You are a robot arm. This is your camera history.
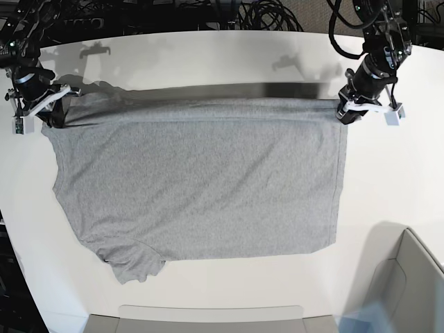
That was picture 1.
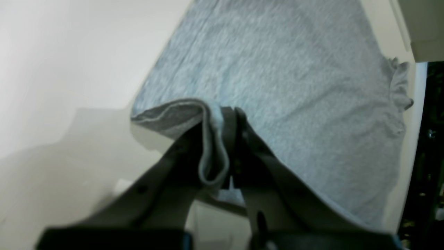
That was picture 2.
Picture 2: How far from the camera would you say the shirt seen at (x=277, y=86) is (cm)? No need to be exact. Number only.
26
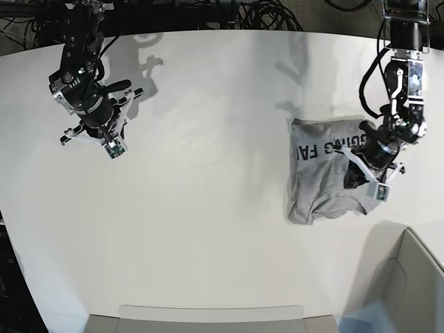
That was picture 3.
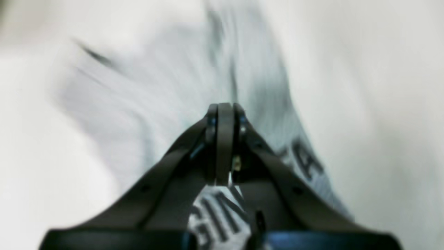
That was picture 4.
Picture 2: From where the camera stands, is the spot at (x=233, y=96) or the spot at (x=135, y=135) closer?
spot at (x=135, y=135)
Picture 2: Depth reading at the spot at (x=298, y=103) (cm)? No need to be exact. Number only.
28
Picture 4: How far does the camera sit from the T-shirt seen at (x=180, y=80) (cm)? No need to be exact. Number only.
22
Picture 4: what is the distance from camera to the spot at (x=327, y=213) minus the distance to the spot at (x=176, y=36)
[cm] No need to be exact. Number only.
-18
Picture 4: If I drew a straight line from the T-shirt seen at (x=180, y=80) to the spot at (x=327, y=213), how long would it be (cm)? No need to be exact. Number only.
20
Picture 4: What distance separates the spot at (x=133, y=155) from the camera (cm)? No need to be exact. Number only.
21
